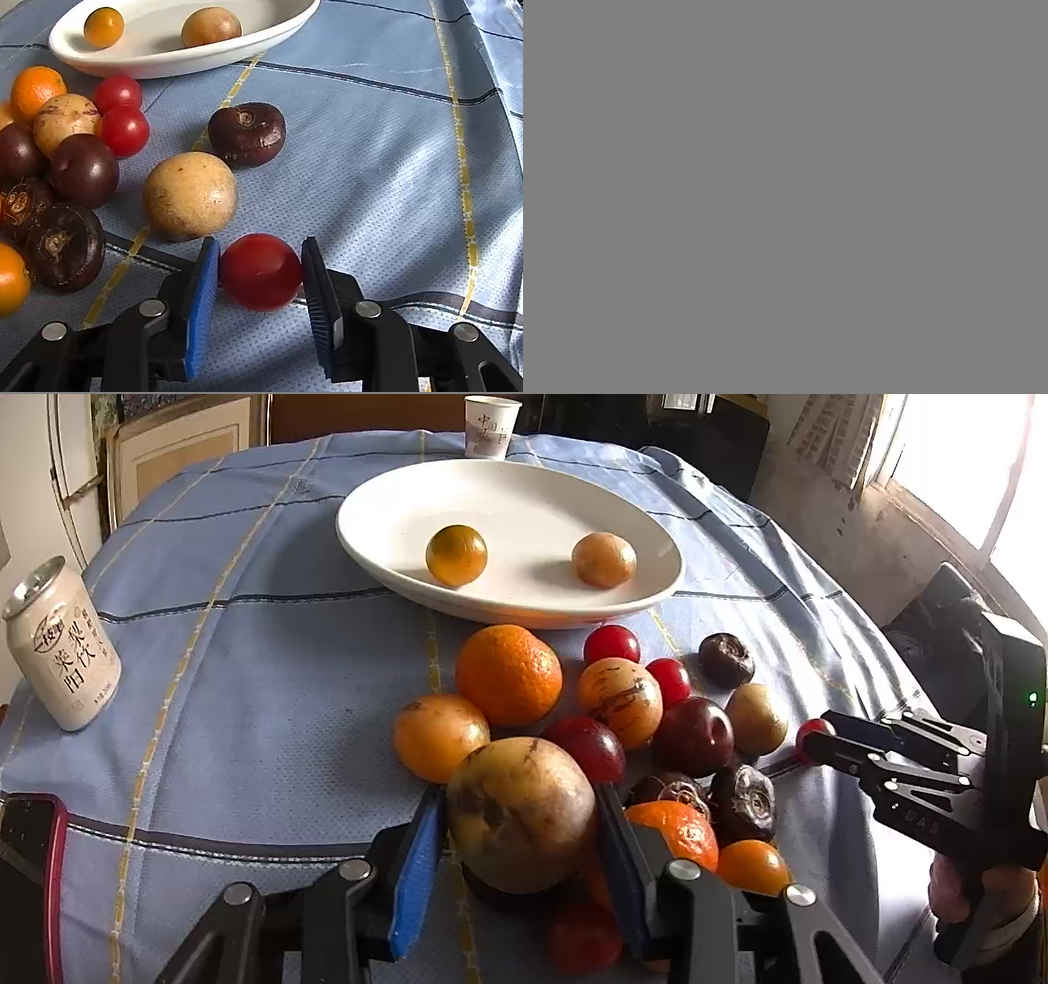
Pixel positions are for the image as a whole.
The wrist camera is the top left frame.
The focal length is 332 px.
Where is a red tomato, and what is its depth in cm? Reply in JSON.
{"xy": [260, 275], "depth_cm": 11.6}
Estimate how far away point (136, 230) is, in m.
0.15
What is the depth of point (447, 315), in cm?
10.8
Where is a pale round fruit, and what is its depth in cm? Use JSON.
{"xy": [188, 195], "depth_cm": 13.6}
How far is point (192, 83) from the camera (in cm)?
23.3
